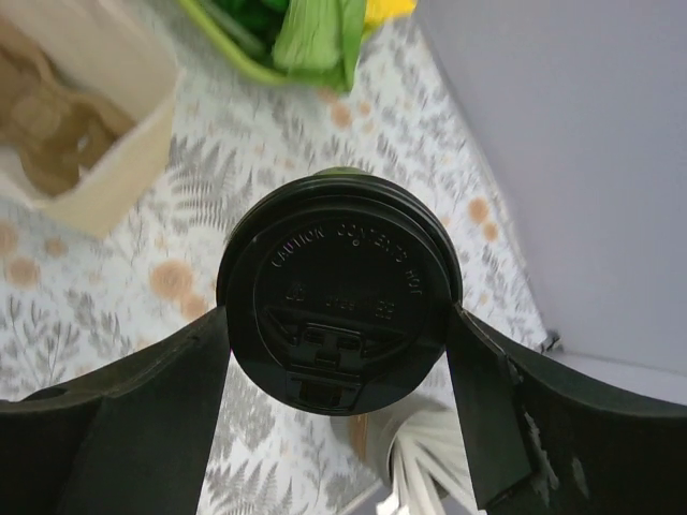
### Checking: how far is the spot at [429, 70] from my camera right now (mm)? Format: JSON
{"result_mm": 624}

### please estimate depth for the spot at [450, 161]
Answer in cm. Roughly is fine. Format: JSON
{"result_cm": 64}

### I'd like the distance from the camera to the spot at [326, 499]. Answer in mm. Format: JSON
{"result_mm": 552}

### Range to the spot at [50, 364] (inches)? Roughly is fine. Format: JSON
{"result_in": 17}

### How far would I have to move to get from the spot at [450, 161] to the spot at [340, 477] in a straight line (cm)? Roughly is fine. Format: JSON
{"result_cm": 48}

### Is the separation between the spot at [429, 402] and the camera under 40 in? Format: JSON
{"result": true}

